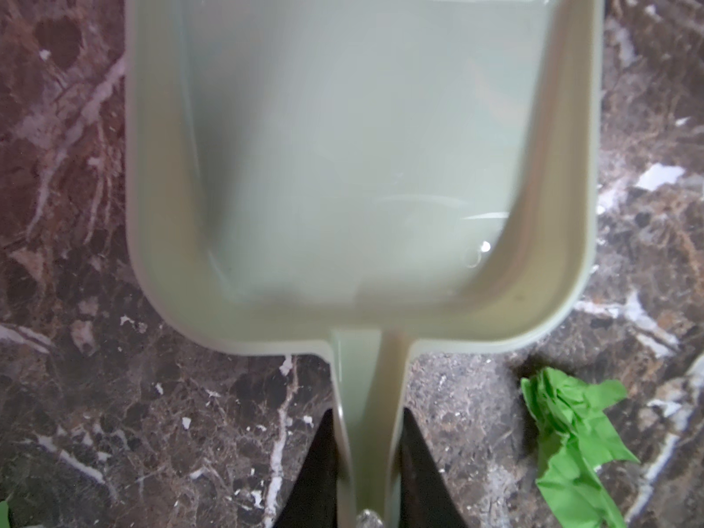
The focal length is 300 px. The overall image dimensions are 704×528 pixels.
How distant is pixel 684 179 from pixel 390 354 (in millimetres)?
121

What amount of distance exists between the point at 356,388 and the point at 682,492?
0.173 m

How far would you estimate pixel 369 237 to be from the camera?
100 mm

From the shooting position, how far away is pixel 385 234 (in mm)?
100

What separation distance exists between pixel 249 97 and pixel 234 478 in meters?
0.165

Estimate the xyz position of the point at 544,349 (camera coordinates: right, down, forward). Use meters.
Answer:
(0.081, 0.033, 0.120)

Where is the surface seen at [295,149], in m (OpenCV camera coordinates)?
(-0.018, -0.035, 0.098)

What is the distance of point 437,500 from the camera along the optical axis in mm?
61

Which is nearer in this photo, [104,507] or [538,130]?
[538,130]

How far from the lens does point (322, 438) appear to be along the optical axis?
0.081 metres

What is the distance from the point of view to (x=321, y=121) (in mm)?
97

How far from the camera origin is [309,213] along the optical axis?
0.100 metres

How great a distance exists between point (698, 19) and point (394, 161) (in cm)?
10.5

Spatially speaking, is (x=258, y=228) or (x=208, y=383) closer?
(x=258, y=228)

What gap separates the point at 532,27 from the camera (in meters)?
0.089

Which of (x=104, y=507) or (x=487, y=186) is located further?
(x=104, y=507)

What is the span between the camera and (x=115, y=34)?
0.108 metres
